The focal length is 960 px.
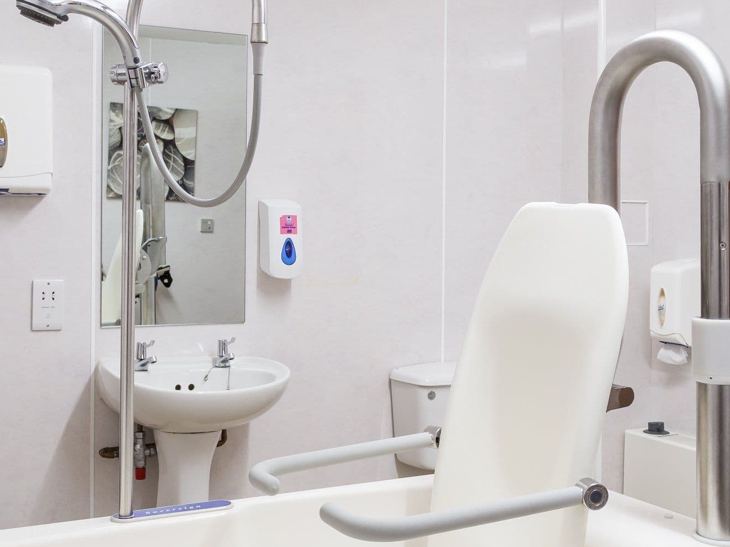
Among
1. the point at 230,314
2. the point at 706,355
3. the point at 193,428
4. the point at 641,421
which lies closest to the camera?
the point at 706,355

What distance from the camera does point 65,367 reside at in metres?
2.85

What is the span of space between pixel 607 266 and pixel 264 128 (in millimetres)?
1730

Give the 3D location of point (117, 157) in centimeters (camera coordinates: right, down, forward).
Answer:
(-75, -35, 294)

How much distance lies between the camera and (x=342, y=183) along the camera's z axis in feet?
10.9

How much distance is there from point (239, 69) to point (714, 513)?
2120 mm

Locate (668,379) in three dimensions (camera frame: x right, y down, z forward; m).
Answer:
(1.16, 0.41, 3.70)

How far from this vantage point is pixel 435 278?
3505 millimetres

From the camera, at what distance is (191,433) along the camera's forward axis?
272 centimetres

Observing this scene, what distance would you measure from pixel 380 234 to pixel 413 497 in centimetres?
146

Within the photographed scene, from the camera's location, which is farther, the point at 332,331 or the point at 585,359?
the point at 332,331

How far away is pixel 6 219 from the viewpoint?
2.78 m

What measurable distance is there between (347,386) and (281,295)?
41 centimetres

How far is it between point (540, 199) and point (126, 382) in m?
2.28

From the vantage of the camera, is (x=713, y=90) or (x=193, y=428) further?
(x=193, y=428)

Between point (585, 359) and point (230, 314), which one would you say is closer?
point (585, 359)

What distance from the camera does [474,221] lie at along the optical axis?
3.60 m

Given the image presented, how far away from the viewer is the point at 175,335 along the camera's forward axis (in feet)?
9.96

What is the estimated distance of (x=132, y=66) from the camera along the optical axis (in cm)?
186

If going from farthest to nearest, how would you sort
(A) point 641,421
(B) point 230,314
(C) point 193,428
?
(A) point 641,421
(B) point 230,314
(C) point 193,428

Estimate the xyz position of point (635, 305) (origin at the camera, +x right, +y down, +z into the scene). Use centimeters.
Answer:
(104, 13, 373)

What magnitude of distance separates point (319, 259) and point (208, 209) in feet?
1.37

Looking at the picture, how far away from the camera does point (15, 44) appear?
9.16 ft
